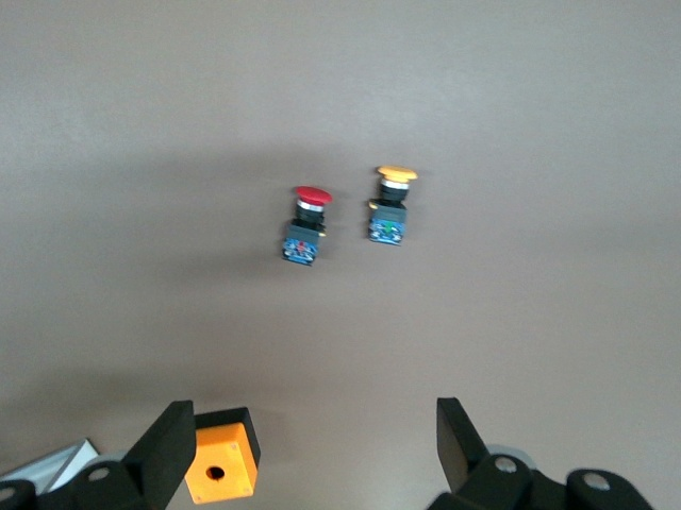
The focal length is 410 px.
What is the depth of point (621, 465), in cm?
56.1
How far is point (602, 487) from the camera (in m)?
0.092
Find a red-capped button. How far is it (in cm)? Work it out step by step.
Position in the image: (311, 196)
Endpoints: (296, 190), (330, 201)
Apparent size = sqrt((330 - 296)^2 + (201 - 190)^2) = 36 px
True size ≈ 3.6 cm
Distance from the camera = focal length * true size / apparent size = 410 * 3.6 / 36 = 41.0 cm
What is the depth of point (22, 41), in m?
0.388
